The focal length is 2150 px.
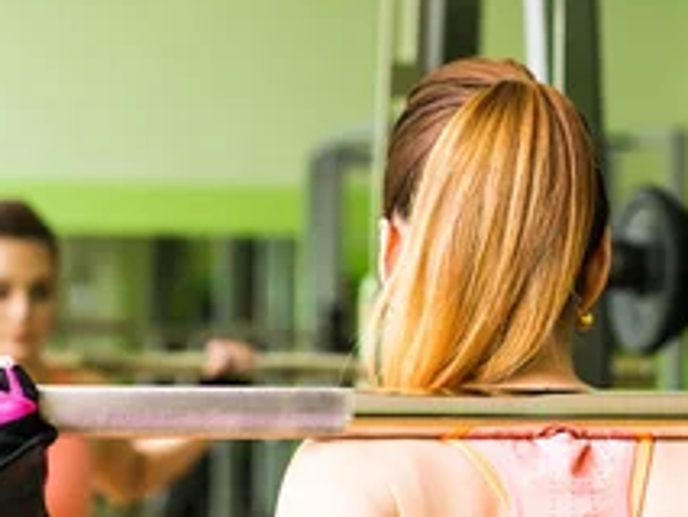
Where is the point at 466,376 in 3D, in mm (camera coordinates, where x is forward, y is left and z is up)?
(1489, -85, -82)

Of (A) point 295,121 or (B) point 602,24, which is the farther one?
(A) point 295,121

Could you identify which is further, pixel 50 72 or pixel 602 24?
pixel 50 72

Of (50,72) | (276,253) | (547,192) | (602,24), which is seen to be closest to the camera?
(547,192)

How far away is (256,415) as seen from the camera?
1.60 meters

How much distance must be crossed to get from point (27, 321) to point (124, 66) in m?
1.06

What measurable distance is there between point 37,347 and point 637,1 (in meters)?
1.15

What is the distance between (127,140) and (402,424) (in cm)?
310

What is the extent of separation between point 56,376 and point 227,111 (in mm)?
1438

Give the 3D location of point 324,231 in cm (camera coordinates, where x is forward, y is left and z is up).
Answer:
(550, 5, 7)

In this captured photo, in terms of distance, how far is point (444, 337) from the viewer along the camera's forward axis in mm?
1469

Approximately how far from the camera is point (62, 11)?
156 inches

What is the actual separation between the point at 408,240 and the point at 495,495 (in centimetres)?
18

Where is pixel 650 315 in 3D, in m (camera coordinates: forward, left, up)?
(3.77, -0.54, -0.10)

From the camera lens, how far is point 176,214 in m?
5.12

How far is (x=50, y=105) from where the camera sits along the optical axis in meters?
4.58

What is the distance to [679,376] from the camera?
435 cm

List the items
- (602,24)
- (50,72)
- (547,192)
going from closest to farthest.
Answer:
(547,192)
(602,24)
(50,72)

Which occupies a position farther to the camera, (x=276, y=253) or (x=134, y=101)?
(x=276, y=253)

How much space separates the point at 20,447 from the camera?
4.82ft

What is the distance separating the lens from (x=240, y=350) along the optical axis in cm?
365

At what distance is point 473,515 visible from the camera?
4.57 feet

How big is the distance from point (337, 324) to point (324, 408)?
3658 millimetres
